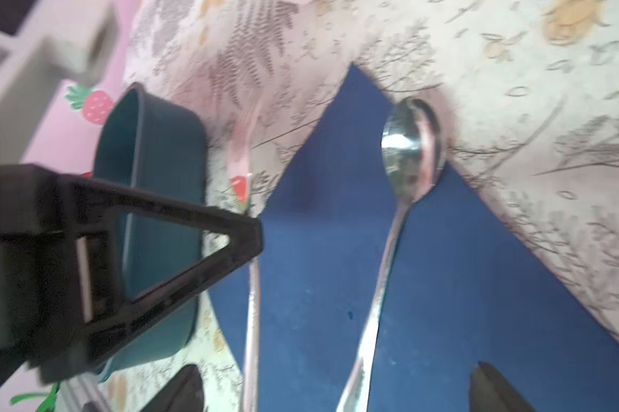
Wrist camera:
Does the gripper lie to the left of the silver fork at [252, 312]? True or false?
false
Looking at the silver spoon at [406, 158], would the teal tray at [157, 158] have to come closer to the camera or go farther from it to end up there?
closer
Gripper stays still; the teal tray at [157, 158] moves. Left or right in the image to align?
right
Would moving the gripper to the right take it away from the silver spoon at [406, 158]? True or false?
false
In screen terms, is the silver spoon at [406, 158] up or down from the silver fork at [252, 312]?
up
